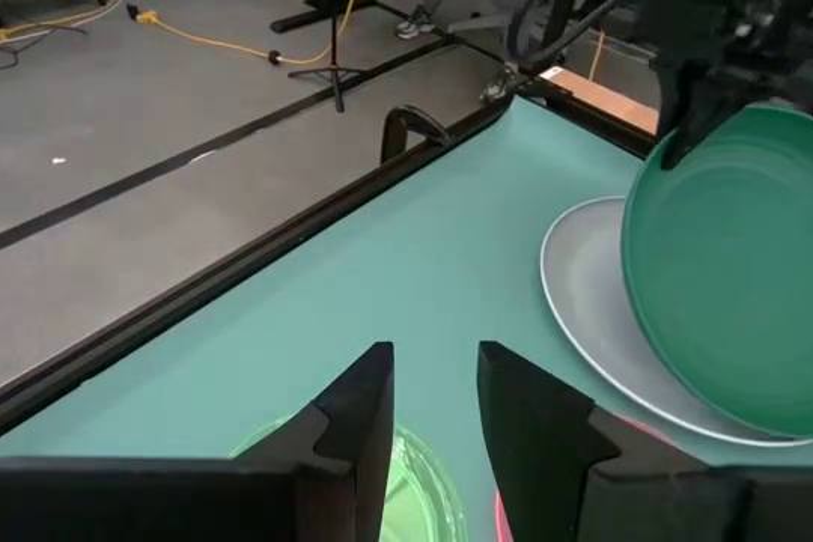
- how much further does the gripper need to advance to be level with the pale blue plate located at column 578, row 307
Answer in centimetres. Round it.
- That'd be 28 centimetres.
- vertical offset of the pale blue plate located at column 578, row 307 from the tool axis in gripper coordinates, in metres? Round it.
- Shift 0.11 metres down.
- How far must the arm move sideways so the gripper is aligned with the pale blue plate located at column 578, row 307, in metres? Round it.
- About 0.15 metres to the right.
